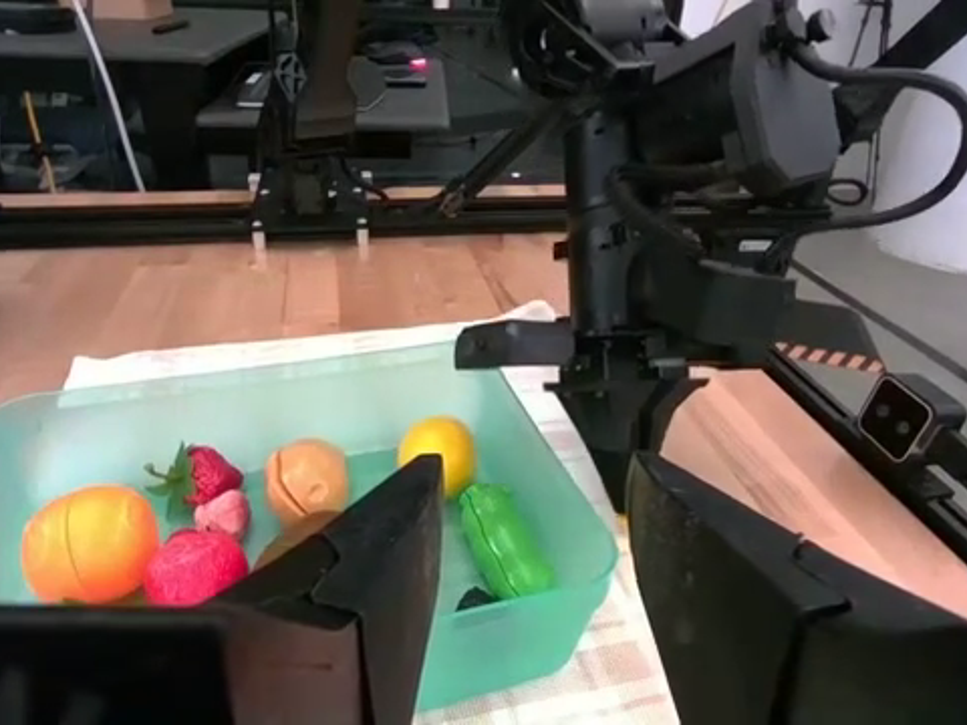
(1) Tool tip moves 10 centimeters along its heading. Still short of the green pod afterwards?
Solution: Yes.
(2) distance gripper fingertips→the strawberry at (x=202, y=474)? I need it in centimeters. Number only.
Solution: 28.3
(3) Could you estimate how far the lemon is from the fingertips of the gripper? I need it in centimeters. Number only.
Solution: 25.0
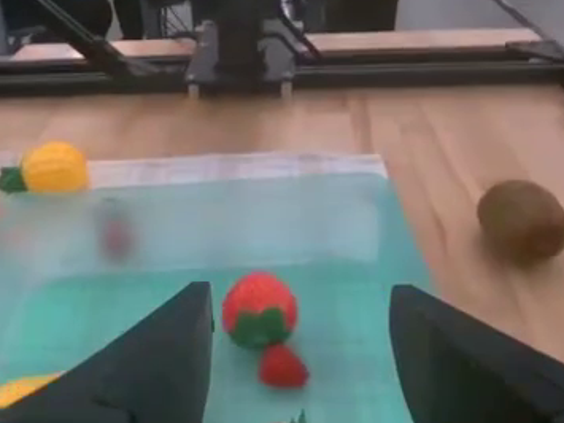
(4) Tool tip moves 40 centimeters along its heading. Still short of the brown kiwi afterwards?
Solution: No.
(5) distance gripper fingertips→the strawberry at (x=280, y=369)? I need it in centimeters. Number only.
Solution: 17.5
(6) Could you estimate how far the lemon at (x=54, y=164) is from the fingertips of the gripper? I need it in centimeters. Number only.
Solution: 35.9
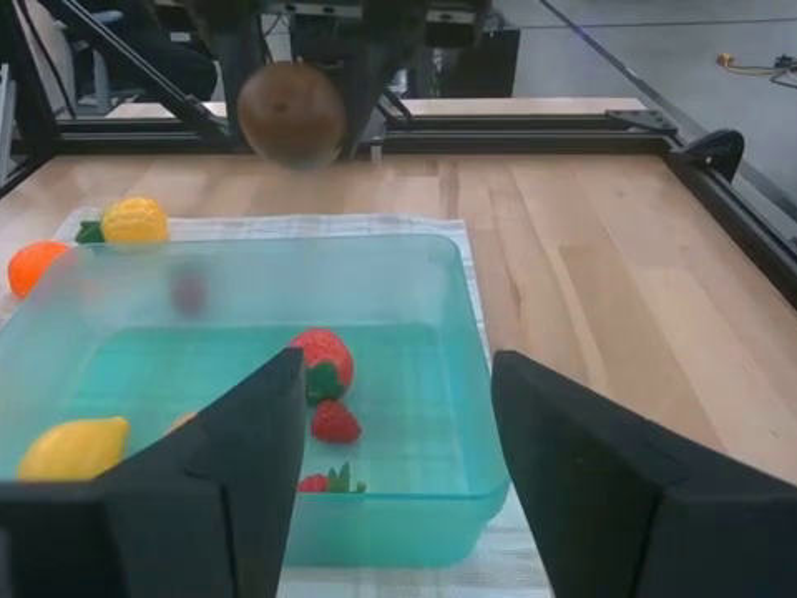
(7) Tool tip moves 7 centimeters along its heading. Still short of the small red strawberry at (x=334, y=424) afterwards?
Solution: Yes.
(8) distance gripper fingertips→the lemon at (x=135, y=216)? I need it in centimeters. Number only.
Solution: 38.5
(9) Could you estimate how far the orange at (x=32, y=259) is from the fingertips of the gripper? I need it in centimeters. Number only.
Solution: 38.1
